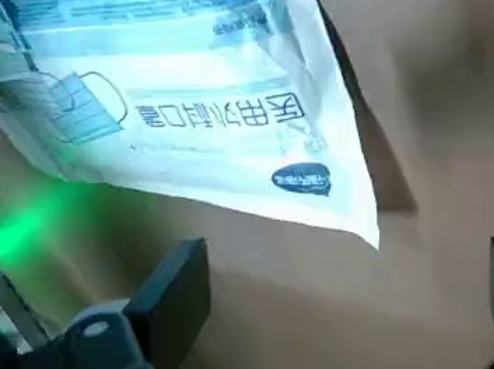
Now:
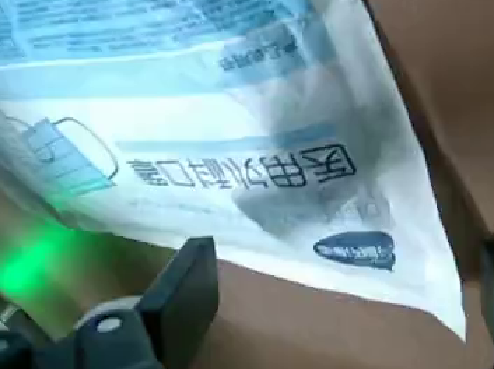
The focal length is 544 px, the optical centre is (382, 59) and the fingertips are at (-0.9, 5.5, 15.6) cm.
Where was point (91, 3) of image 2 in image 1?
out of view
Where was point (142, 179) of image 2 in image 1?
[145, 122]
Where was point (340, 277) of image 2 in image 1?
[290, 205]
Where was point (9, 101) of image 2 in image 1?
[45, 58]
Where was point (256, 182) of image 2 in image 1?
[232, 122]
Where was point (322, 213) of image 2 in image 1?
[278, 147]
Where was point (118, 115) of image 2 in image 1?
[133, 67]
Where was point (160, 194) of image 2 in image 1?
[157, 136]
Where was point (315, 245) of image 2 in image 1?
[272, 175]
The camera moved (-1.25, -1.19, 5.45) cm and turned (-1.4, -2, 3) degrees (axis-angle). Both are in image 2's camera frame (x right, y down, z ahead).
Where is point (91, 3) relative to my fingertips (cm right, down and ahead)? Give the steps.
In image 1: out of view, so can't triangulate
Depth ≈ 13.8 cm
Right of the camera = (x - centre x) · depth / focal length = (91 - 382) · 13.8 / 544 = -7.4 cm
Down from the camera = (y - centre y) · depth / focal length = (3 - 59) · 13.8 / 544 = -1.4 cm
From the fingertips = (right, down, depth) - fingertips = (-7.4, -1.4, 13.8) - (-0.9, 5.5, 15.6) = (-6.5, -6.9, -1.8) cm
Between the fingers? no
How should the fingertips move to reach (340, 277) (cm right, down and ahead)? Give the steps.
In image 1: (290, 205)
Lens distortion: small
Without the rotation = (290, 205) rotated by (1.4, 2, -3) degrees = (317, 194)
Shift in y = 194 - 277 = -83 px
Pixels from centre = 194 - 59 = 135 px
Depth = (focal length · move down - pixels from centre · move ahead) / shift = (544 · (-1.19) - 135 · 5.45) / (-83) = (-647.36 - 735.75) / (-83) = -1383.11 / (-83) = 16.7 cm
Right of the camera = (x - centre x) · depth / focal length = (340 - 382) · 16.7 / 544 = -1.3 cm
Down from the camera = (y - centre y) · depth / focal length = (277 - 59) · 16.7 / 544 = 6.7 cm
From the fingertips = (right, down, depth) - fingertips = (-1.3, 6.7, 16.7) - (-0.9, 5.5, 15.6) = (-0.4, 1.2, 1.1) cm
Between the fingers? maybe
